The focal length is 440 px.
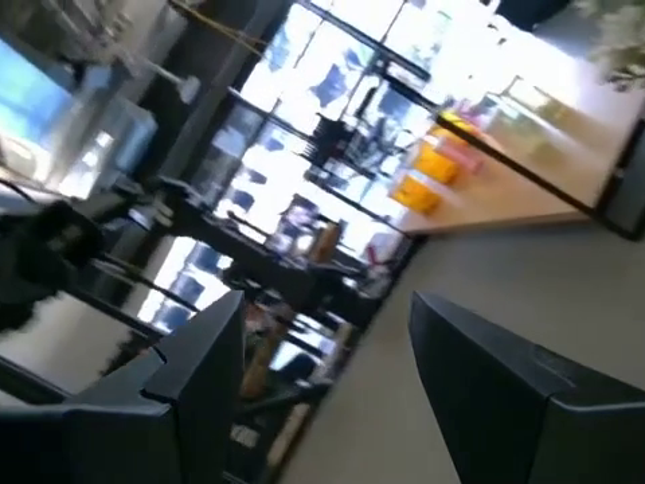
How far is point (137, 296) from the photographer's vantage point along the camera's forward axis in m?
2.39

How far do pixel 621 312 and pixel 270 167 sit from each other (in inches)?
102.30

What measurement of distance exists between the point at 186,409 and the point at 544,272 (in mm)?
408

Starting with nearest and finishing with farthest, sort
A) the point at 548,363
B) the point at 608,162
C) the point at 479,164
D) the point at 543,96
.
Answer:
the point at 548,363, the point at 608,162, the point at 543,96, the point at 479,164

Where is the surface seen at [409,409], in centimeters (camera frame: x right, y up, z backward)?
(9.4, -18.4, -48.7)

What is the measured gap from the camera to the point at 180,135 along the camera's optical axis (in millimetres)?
2746

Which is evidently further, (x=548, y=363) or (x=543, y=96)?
(x=543, y=96)

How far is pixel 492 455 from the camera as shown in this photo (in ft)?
0.23

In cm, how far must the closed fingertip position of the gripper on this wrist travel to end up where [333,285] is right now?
63.2

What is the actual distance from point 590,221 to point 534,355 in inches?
14.65

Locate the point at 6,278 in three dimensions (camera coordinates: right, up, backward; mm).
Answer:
(-271, -32, -357)

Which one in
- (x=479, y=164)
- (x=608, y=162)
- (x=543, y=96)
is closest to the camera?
(x=608, y=162)

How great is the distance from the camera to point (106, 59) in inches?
95.29

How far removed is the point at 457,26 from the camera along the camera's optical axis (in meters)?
2.87

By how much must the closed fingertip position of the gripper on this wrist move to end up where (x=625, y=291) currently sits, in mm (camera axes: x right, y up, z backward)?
(207, -16, -207)

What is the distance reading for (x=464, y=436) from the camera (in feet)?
0.27

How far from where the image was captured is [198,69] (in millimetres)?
2713

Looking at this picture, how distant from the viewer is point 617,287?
0.33m

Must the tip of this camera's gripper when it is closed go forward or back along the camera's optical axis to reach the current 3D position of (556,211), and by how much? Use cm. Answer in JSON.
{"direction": "forward", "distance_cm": 24.8}

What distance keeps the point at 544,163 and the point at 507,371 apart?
394 millimetres

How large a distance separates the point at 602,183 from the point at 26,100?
2.48m

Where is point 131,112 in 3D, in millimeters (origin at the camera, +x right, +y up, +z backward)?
(-1153, 780, -2568)

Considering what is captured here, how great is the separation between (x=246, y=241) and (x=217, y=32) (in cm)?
243.3

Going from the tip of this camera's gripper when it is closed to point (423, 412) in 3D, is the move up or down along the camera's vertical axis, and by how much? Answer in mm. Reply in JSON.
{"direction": "down", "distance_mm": 157}

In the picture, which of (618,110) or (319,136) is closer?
(618,110)

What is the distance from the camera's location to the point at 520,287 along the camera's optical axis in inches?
16.89
